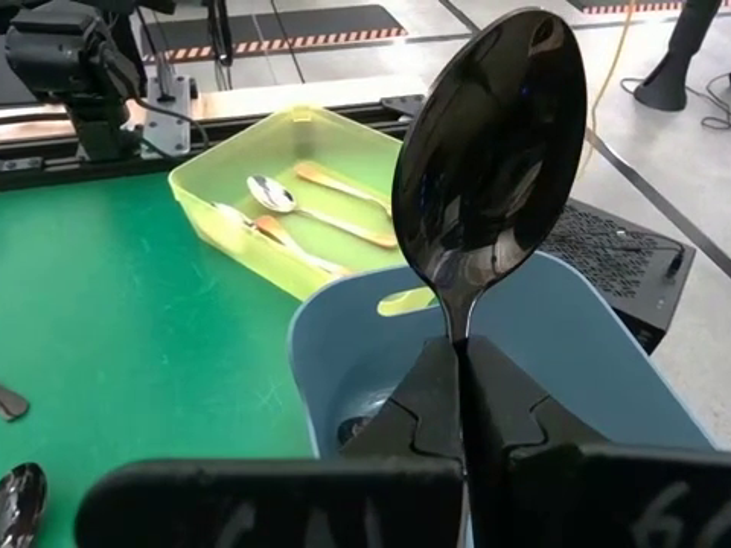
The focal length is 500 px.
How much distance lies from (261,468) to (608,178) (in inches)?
88.00

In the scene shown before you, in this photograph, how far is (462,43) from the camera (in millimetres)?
2805

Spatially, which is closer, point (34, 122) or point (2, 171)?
point (2, 171)

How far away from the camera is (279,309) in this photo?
43.7cm

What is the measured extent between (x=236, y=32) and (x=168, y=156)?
2624 mm

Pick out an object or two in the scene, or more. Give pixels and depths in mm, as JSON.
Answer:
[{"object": "dark metal spoon", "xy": [491, 152], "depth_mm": 107}]

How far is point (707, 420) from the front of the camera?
4.036 feet

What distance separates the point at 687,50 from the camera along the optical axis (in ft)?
7.35

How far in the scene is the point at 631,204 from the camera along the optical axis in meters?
1.87

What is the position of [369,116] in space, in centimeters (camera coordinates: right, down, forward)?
(0.6, -20.1, 63.4)

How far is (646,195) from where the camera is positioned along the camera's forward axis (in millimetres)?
1909

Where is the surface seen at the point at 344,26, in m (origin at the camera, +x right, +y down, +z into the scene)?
(-0.116, -1.448, 2.911)

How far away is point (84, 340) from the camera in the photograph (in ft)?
1.36

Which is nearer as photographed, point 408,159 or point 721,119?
point 408,159

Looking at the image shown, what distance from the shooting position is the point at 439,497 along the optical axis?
35 millimetres

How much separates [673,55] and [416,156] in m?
2.82

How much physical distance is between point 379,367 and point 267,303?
134 millimetres
